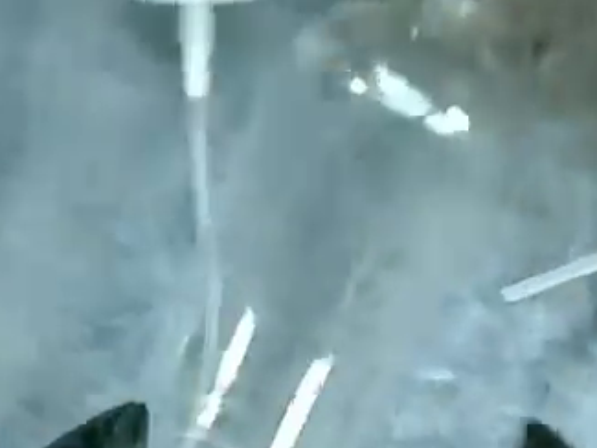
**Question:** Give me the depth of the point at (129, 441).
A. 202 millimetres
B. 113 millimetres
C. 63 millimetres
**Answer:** B.

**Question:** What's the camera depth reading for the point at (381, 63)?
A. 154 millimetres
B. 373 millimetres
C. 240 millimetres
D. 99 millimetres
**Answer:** A.

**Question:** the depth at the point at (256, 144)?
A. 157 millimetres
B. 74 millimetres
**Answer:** A.

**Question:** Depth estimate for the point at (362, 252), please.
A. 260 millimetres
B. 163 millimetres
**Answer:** B.

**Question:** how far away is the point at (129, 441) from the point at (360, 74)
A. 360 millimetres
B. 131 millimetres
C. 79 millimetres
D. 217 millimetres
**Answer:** C.

